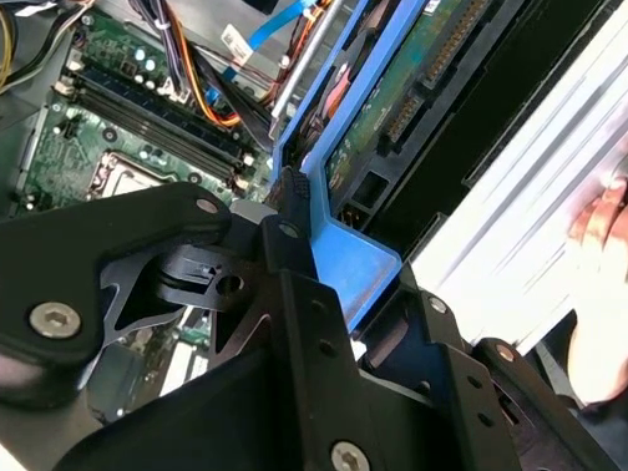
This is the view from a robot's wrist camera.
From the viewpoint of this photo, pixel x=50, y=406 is 2.6 inches away.
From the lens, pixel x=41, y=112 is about 15.5 inches away.
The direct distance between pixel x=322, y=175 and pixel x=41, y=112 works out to 13.1 inches.
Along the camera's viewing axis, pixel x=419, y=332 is 4.6 inches out.
